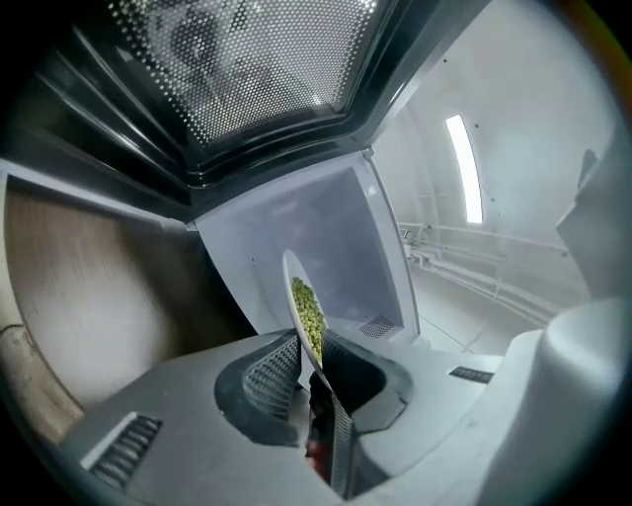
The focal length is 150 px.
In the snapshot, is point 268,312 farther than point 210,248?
Yes

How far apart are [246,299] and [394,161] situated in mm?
3462

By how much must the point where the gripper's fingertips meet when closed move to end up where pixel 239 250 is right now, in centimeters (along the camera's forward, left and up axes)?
(5.3, 9.7, 5.5)

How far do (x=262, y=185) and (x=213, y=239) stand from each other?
8.2cm

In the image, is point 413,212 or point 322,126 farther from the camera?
point 413,212

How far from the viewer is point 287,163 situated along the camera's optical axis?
12.8 cm

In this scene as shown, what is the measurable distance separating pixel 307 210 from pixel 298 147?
307 mm

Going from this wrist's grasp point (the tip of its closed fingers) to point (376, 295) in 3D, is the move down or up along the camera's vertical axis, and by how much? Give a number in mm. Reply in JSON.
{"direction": "down", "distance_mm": 36}

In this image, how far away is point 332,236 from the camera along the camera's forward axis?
41.7 cm

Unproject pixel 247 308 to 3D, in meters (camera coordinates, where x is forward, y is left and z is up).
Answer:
(0.166, 0.083, -0.069)

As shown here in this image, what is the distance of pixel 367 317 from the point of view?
0.961 feet

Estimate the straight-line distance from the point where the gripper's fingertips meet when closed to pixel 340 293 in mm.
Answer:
335

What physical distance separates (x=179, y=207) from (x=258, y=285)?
0.118 metres

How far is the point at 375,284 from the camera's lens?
0.271 metres

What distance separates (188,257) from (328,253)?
36.3 centimetres

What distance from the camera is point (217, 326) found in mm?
136

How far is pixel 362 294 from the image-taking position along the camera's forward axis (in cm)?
36.5

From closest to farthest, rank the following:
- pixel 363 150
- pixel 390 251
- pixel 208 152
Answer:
1. pixel 208 152
2. pixel 363 150
3. pixel 390 251

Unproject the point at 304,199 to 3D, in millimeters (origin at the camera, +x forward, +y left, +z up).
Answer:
(358, 27, 132)

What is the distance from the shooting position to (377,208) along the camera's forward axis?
18.7 cm

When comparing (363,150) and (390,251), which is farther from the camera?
(390,251)

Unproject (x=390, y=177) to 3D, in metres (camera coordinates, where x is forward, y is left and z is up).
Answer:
(2.815, -1.609, 1.606)

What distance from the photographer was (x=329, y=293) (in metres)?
0.461

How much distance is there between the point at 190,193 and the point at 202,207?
0.094 feet

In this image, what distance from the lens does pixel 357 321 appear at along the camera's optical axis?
29.7cm

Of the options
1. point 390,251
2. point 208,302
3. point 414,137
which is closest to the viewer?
point 208,302

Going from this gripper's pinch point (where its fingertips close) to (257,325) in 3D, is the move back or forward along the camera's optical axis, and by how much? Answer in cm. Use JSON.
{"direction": "forward", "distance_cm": 6.0}
